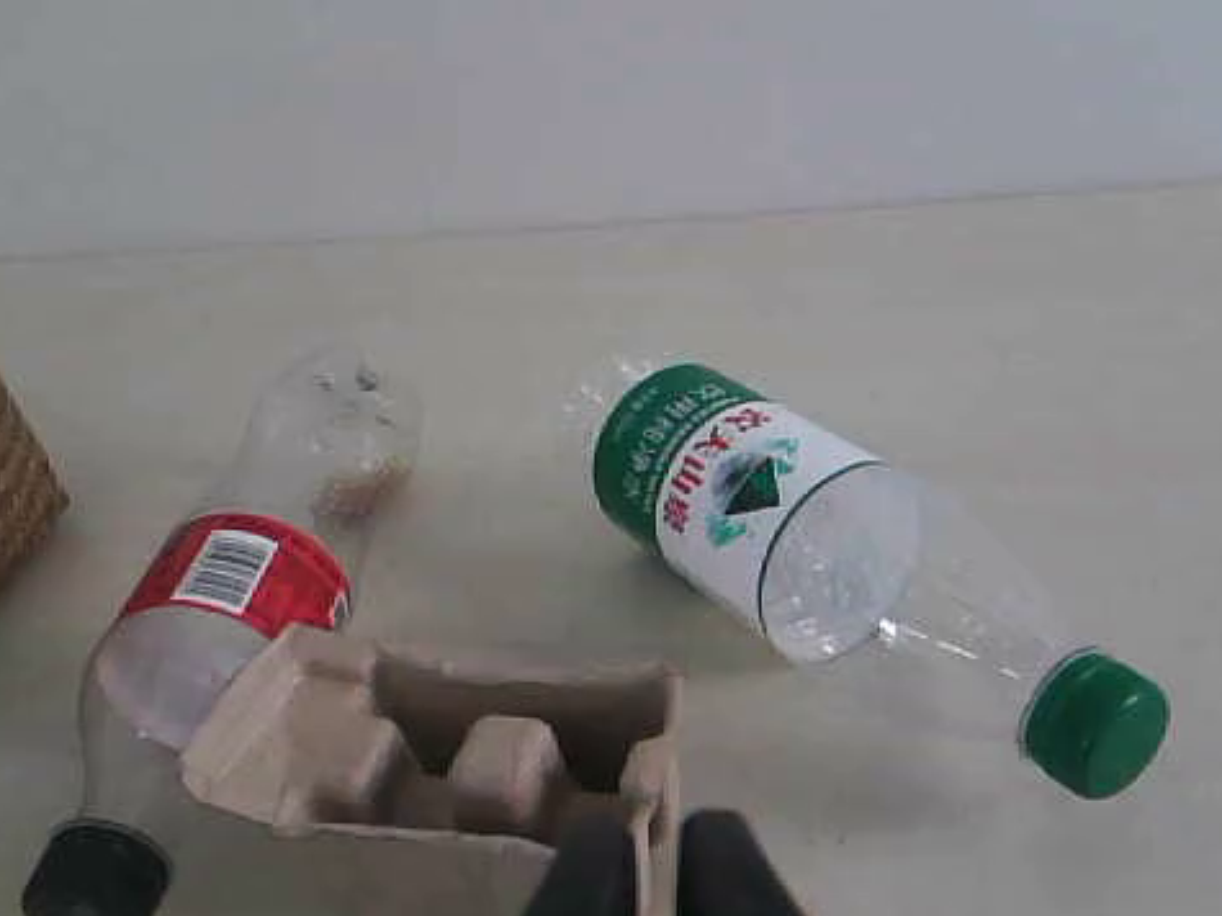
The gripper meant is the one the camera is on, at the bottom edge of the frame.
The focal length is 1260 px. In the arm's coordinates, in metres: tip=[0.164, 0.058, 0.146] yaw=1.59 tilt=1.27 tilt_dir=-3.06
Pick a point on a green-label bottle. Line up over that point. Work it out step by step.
Green-label bottle: at (832, 551)
Going straight down, the gripper lands: below the picture
Gap right in the picture ≈ 0.031 m
Gap up in the picture ≈ 0.215 m
Picture right, in the arm's axes = (cos(yaw), sin(yaw)) = (cos(1.59), sin(1.59)) = (-0.019, 1.000)
Picture up, in the arm's axes = (-sin(yaw), cos(yaw)) = (-1.000, -0.019)
Move = gap right × picture right + gap up × picture up = 0.031 × (-0.019, 1.000) + 0.215 × (-1.000, -0.019) = (-0.216, 0.027) m
New position = tip + move = (0.164, 0.058) + (-0.216, 0.027) = (-0.052, 0.085) m
Length of the move = √((-0.216)² + 0.027²) = 0.218 m
Lined up already (within 0.02 m)? 0.218 ≥ 0.02, so no
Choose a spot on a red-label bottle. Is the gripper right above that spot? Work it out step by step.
Red-label bottle: at (214, 657)
Going straight down, the gripper lands: below the picture
Gap right in the picture ≈ -0.143 m
Gap up in the picture ≈ 0.190 m
Picture right, in the arm's axes = (cos(yaw), sin(yaw)) = (cos(1.59), sin(1.59)) = (-0.019, 1.000)
Picture up, in the arm's axes = (-sin(yaw), cos(yaw)) = (-1.000, -0.019)
Move = gap right × picture right + gap up × picture up = -0.143 × (-0.019, 1.000) + 0.190 × (-1.000, -0.019) = (-0.187, -0.147) m
New position = tip + move = (0.164, 0.058) + (-0.187, -0.147) = (-0.023, -0.089) m
Length of the move = √((-0.187)² + (-0.147)²) = 0.238 m
Lined up (within 0.02 m)? 0.238 ≥ 0.02, so no
